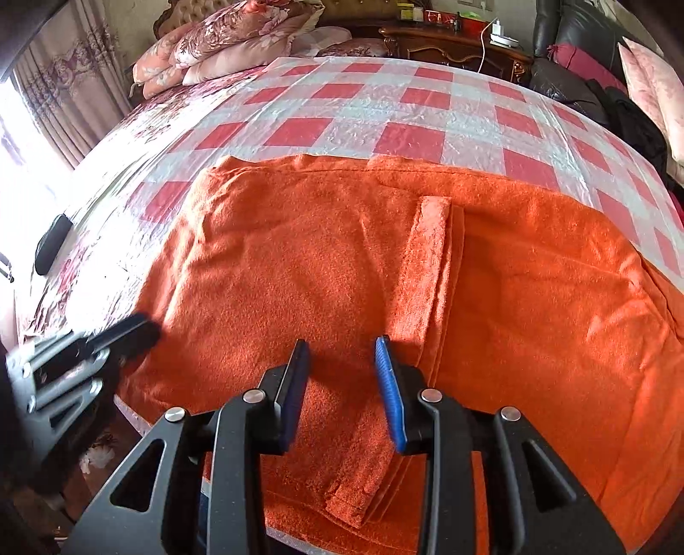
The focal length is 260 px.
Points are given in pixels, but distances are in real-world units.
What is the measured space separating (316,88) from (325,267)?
29.0 centimetres

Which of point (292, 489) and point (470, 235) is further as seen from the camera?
point (470, 235)

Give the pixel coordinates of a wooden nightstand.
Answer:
[462,41]

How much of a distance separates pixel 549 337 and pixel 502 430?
0.08m

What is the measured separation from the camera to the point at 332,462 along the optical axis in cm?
10.3

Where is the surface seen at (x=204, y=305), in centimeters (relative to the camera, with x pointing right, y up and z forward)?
(-8.5, -1.3, 14.7)

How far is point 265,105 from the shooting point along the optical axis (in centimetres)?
27.7

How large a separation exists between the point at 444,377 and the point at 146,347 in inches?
6.76

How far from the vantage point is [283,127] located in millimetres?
238

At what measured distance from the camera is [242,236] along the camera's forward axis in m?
0.16

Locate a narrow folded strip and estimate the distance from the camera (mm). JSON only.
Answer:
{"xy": [432, 255], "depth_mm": 134}

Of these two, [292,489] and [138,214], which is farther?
[138,214]

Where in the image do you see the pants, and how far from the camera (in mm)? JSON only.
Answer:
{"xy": [324, 255], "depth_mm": 150}

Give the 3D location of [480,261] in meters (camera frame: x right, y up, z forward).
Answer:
(0.076, 0.013, 0.134)

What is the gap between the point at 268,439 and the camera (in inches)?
2.50

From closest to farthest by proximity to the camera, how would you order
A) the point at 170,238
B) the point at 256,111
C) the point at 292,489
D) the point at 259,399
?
the point at 259,399
the point at 292,489
the point at 170,238
the point at 256,111

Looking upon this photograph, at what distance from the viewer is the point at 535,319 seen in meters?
0.12

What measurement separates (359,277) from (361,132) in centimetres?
15.7

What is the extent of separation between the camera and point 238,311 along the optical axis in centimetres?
14.4

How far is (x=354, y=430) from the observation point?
108 millimetres
